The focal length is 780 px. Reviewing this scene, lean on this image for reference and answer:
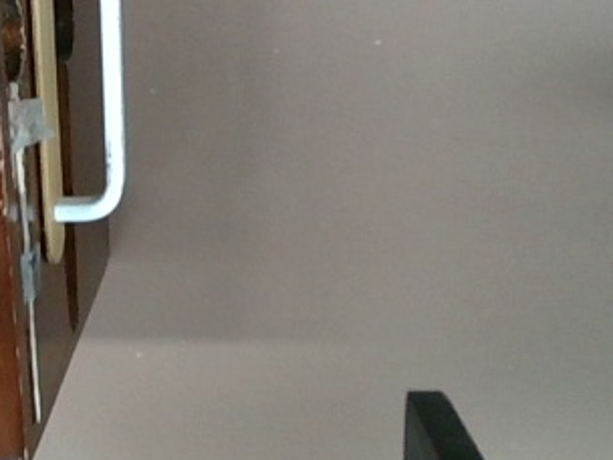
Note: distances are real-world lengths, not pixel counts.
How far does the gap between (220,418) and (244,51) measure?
257 millimetres

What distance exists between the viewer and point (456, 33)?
47.6 cm

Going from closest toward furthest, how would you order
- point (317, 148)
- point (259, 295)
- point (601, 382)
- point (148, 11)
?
1. point (148, 11)
2. point (317, 148)
3. point (259, 295)
4. point (601, 382)

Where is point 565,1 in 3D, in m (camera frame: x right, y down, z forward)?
(0.155, -0.138, 0.474)

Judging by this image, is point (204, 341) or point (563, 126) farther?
point (204, 341)

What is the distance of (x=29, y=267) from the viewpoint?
0.294 metres

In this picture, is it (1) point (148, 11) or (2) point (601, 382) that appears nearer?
(1) point (148, 11)

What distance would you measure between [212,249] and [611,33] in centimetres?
28.1

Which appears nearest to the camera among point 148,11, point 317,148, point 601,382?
point 148,11

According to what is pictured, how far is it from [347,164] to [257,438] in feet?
0.683

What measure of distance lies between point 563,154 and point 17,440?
36.4 centimetres

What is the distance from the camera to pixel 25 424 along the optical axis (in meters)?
0.309

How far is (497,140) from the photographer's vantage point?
50.2 centimetres

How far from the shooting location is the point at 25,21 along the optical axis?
0.277 meters

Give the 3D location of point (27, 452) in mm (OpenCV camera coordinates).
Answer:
(-112, 89, 314)

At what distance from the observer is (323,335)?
1.778 ft

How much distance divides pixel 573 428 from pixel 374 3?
327 millimetres

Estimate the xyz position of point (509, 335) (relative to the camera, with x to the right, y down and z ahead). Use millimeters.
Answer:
(134, 69, 551)

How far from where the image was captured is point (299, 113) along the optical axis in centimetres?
48.6

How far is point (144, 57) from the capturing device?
0.466 metres

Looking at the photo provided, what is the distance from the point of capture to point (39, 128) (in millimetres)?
293

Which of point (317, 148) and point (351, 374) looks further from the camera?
point (351, 374)

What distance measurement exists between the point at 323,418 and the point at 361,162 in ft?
0.610
